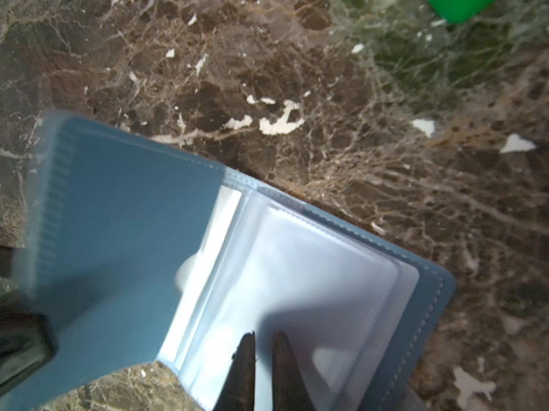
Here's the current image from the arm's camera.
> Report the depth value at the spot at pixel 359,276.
Approximately 9.4 cm
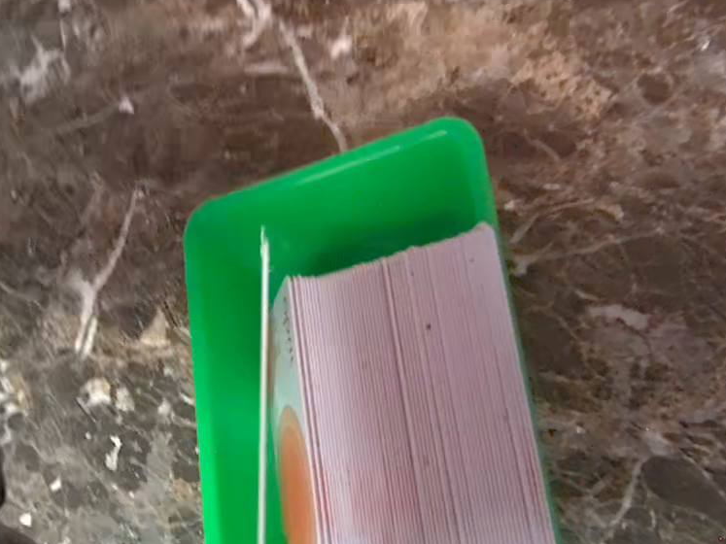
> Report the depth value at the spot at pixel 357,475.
Approximately 17.1 cm
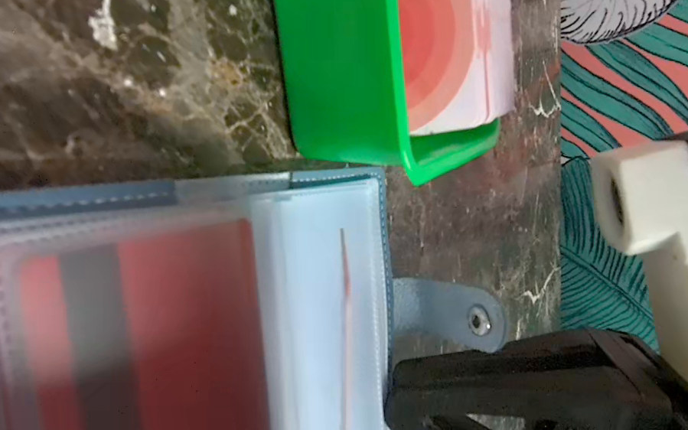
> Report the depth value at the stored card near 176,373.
Approximately 10.0 cm
